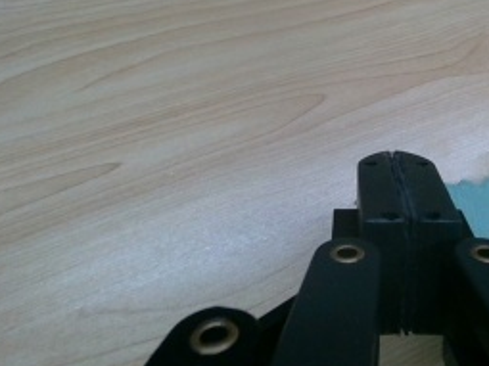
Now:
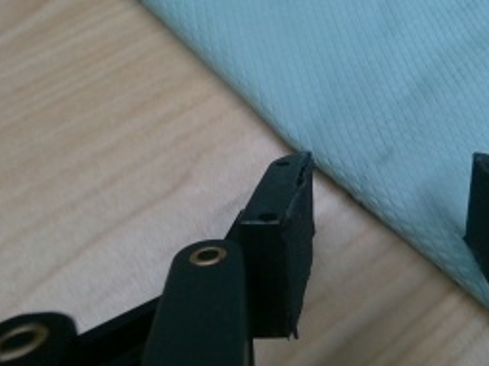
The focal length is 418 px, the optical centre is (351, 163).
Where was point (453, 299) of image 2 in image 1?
out of view
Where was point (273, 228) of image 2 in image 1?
on the gripper
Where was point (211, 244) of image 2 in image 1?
on the gripper
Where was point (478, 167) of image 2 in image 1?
on the gripper
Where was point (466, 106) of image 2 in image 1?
out of view
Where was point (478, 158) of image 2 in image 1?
on the gripper
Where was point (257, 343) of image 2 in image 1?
on the gripper
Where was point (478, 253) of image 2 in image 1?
on the gripper
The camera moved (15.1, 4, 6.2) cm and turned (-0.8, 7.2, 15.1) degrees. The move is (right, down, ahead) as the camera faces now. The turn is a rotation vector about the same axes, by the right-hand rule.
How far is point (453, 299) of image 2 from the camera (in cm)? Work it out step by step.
Match in image 1: out of view, so can't triangulate
Depth by eye ≈ 10.9 cm
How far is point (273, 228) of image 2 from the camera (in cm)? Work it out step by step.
Match in image 1: it moves with the camera, so can't triangulate
Depth by eye ≈ 7.0 cm
